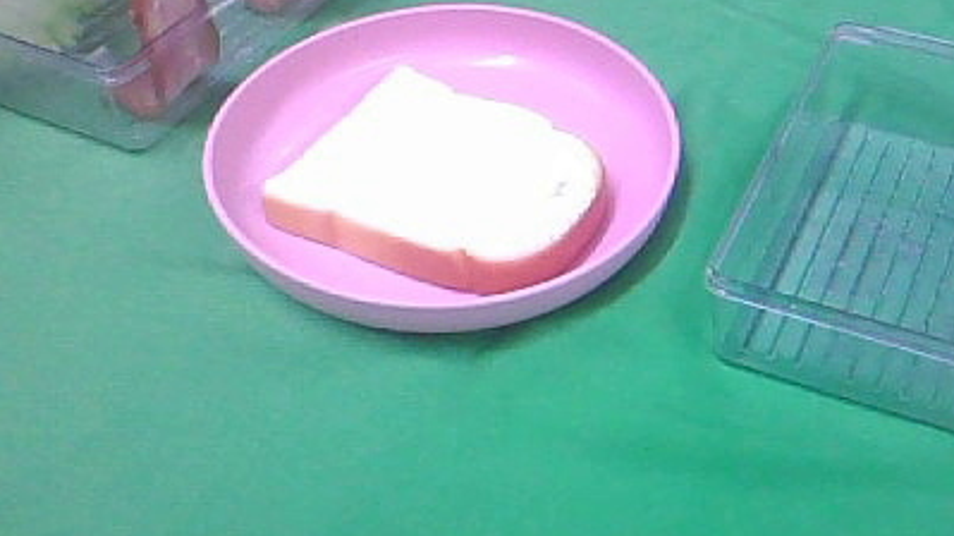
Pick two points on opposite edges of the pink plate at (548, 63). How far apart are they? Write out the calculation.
Real size ≈ 20.2 cm
Edge pixels: (204, 168), (677, 168)
Size in the image = 677 − 204 = 473 px
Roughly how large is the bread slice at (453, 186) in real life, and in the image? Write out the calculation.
Real size ≈ 13.0 cm
Edge pixels: (316, 139), (594, 236)
Size in the image = √((594 − 316)² + (236 − 139)²) = 294 px
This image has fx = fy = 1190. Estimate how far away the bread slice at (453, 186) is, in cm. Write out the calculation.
Distance = focal length × real size ÷ size in the image = 1190 × 13.0 ÷ 294 = 52.6 cm
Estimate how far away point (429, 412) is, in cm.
45.8
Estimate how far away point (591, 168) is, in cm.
51.7
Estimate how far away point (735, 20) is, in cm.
63.7
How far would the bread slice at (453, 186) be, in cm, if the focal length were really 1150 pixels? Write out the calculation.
Distance = focal length × real size ÷ size in the image = 1150 × 13.0 ÷ 294 = 50.9 cm
